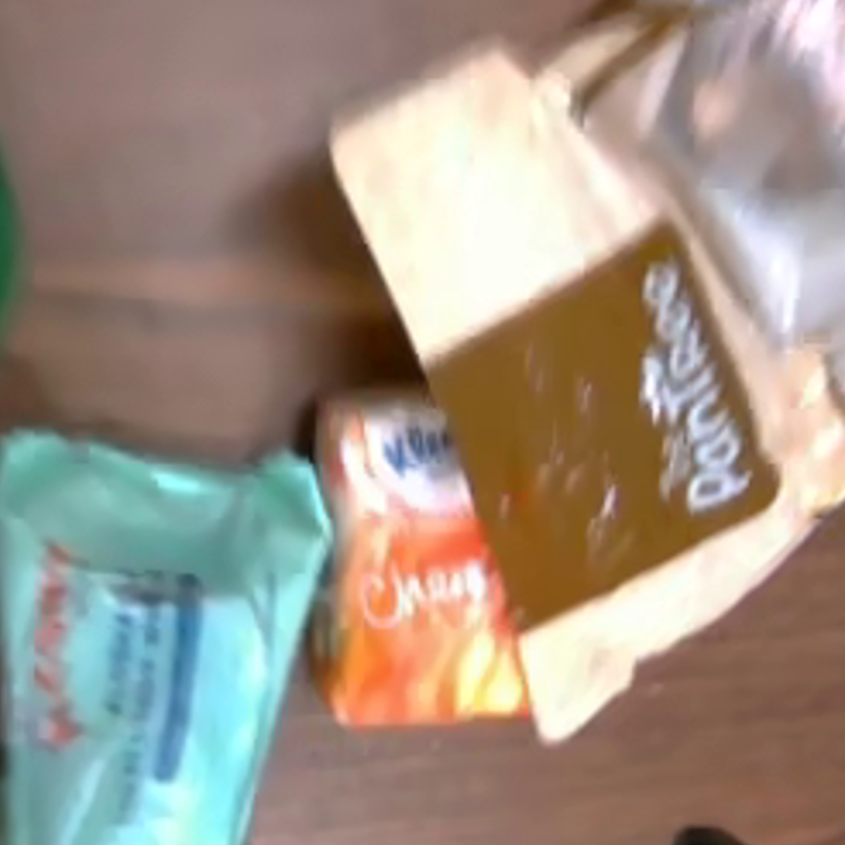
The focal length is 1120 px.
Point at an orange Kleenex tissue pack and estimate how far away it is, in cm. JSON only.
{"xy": [417, 633], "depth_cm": 24.6}
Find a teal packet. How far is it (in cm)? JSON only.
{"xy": [159, 558], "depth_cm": 23.7}
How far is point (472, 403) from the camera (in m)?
0.210
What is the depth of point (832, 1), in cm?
22.7
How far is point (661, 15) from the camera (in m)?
0.241
